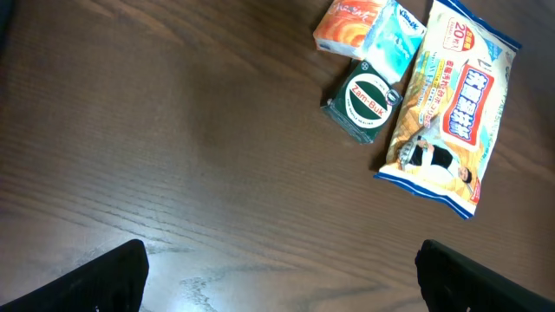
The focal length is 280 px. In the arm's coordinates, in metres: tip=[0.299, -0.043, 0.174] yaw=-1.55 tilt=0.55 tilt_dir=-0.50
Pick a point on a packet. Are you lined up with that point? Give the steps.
Packet: pixel (444, 139)
Where the gripper would land: (222, 194)
Gap right in the image ≈ 0.224 m
Gap up in the image ≈ 0.056 m
Image right, in the arm's axes = (cos(yaw), sin(yaw)) = (cos(-1.55), sin(-1.55)) = (0.021, -1.000)
Image up, in the arm's axes = (-sin(yaw), cos(yaw)) = (1.000, 0.021)
Move = gap right × image right + gap up × image up = 0.224 × (0.021, -1.000) + 0.056 × (1.000, 0.021) = (0.061, -0.223) m
New position = tip + move = (0.299, -0.043) + (0.061, -0.223) = (0.360, -0.266) m
Length of the move = √(0.061² + (-0.223)²) = 0.231 m
Lined up (within 0.02 m)? 0.231 ≥ 0.02, so no
